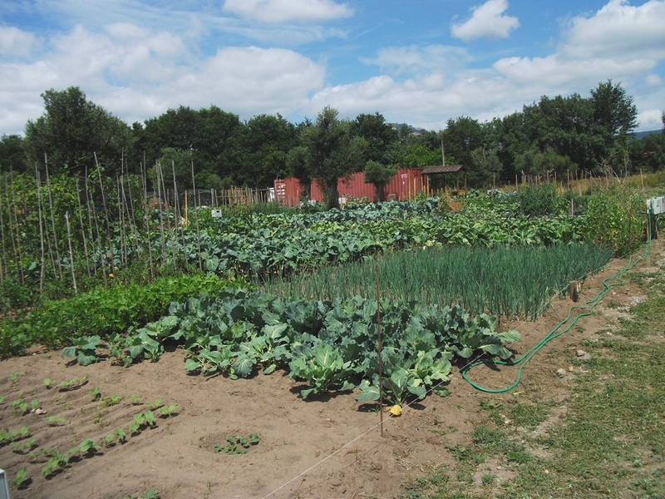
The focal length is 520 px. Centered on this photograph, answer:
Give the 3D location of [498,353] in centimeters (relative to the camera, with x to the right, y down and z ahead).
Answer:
(132, 83, 413)

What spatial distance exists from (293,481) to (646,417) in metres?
2.29

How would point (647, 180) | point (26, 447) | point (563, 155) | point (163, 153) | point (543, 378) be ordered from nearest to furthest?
point (26, 447)
point (543, 378)
point (647, 180)
point (163, 153)
point (563, 155)

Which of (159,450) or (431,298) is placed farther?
(431,298)

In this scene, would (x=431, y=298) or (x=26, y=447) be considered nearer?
(x=26, y=447)

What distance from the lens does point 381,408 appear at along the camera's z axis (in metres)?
3.09

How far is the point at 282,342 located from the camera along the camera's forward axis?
4.50m

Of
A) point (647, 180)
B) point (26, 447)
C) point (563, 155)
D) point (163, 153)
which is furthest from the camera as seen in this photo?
point (563, 155)

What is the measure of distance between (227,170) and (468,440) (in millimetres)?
50690

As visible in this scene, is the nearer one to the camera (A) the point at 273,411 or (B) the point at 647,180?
(A) the point at 273,411

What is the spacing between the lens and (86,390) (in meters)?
3.81

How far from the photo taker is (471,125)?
155 ft

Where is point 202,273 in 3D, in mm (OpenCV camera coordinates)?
(-1756, 320, 6980)

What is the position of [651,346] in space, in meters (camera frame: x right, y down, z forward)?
(2.80, 0.85, 4.54)

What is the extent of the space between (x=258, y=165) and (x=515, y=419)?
47.2 m

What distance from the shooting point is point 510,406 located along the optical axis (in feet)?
11.9

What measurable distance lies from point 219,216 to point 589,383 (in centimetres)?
1204

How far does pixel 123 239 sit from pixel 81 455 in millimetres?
4524

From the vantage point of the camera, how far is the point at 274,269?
7.89 m

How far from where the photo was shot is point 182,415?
342 centimetres

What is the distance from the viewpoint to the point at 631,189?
10.0 m

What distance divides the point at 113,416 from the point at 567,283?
526cm

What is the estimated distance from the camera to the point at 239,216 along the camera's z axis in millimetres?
15023
